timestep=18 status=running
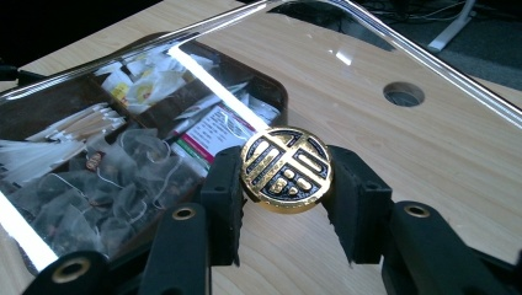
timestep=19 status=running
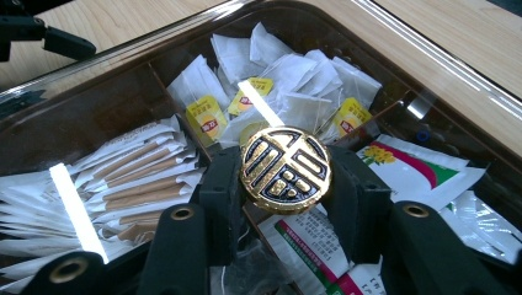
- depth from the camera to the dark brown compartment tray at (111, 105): 19.3 centimeters
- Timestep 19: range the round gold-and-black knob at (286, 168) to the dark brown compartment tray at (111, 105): 16.0 centimeters
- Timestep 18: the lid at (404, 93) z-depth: 34.6 centimeters
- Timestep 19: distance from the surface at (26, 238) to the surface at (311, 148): 15.5 centimeters
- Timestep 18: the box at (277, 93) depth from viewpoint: 27.5 centimeters
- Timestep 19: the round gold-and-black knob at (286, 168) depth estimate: 9.0 centimeters
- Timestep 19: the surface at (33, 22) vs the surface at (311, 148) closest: the surface at (311, 148)
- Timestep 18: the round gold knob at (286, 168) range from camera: 9.3 centimeters
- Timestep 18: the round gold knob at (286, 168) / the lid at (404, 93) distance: 31.9 centimeters
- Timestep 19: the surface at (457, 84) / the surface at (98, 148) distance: 31.0 centimeters
